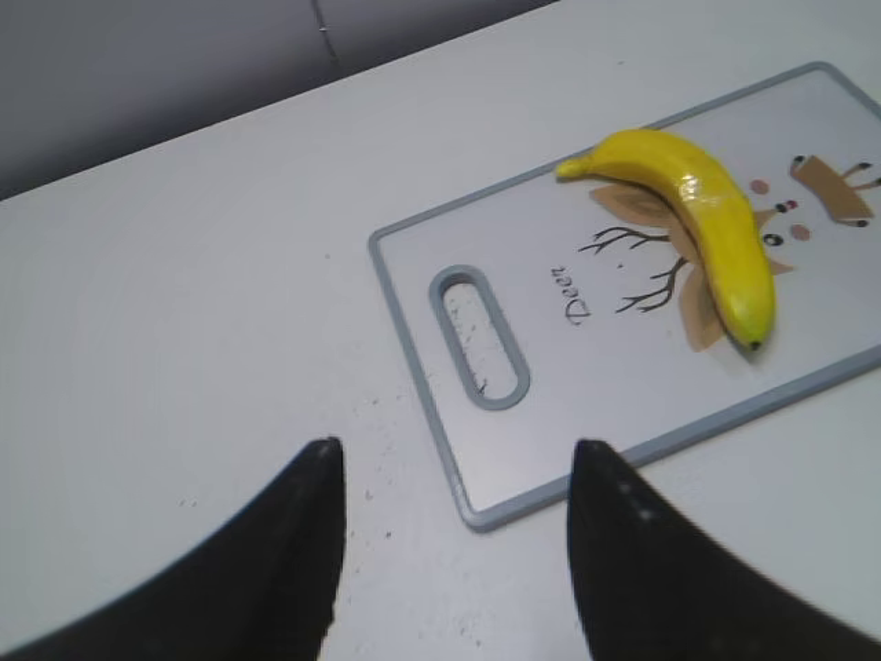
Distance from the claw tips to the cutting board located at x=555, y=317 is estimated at 29.5 cm.
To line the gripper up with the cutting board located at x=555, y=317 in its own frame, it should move 6.3 cm to the right and 7.4 cm down.
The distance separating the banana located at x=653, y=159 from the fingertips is 34.6 cm.
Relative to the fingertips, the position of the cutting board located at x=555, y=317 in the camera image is higher.
